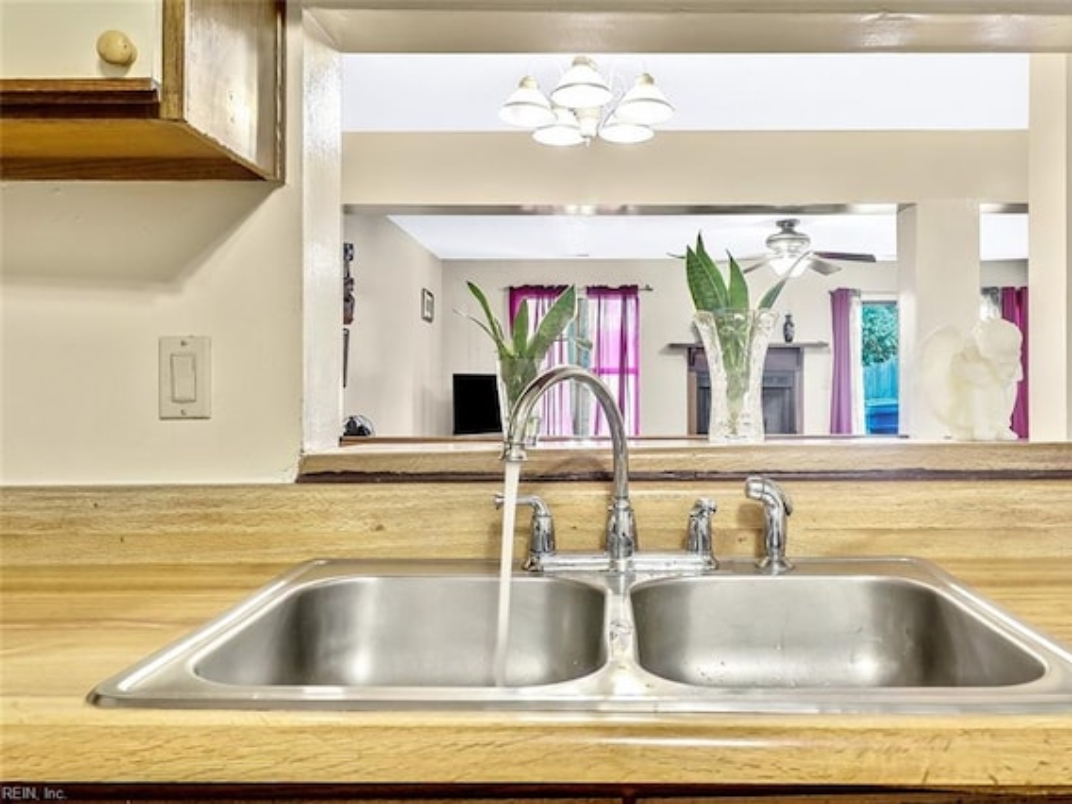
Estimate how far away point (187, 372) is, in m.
1.025
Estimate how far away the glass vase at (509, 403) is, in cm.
120.4
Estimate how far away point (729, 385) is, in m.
1.139
